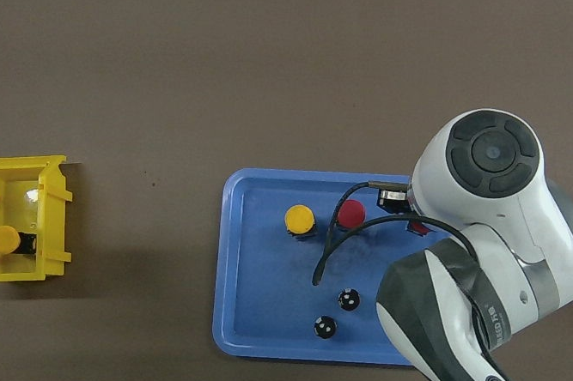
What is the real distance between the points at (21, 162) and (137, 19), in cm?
27.3
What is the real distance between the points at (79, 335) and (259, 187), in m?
0.331
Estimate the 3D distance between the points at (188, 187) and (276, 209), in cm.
13.5
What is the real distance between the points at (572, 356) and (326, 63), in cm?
55.9
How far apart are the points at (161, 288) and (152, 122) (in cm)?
24.8
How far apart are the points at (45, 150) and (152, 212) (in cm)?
18.5
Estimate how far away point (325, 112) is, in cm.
88.0
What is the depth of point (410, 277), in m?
0.469
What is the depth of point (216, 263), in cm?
84.2
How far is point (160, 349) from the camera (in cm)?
84.1
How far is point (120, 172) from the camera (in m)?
0.868
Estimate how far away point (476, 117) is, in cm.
45.0
